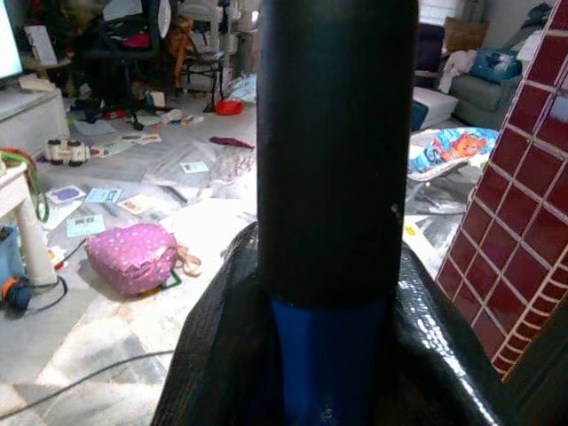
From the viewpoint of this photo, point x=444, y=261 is 533 mm away.
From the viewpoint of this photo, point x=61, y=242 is 1265 mm away.
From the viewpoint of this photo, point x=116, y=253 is 1067 mm away.
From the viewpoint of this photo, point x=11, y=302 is 991 mm away.
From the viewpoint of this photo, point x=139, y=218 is 1433 mm away.
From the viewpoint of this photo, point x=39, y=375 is 875 mm away.
